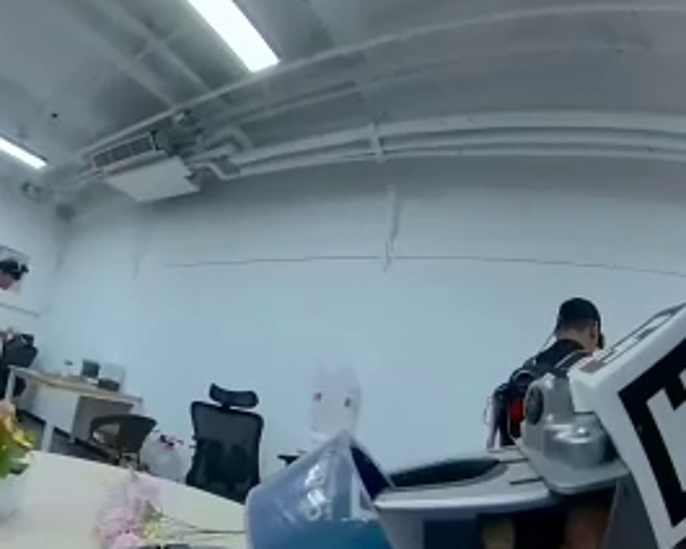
Query: Next: the spot at (446, 154) or the bluish tape at (327, 508), which is closer to the camera?
Result: The bluish tape at (327, 508)
Query: What distance separates the spot at (166, 86) from the camera?
Result: 3.23 m
Query: Any idea how far the bluish tape at (327, 508) is from the spot at (86, 78)?
Result: 4.27 m
Query: Estimate the camera's range to the spot at (86, 78).
Result: 3.13 m
Query: In three-dimensional space, how far apart are the spot at (166, 86) and the spot at (446, 154)?
Result: 2.35 m
Query: Length of the straight line joining the spot at (200, 322) and the spot at (252, 324)?
Result: 0.57 m
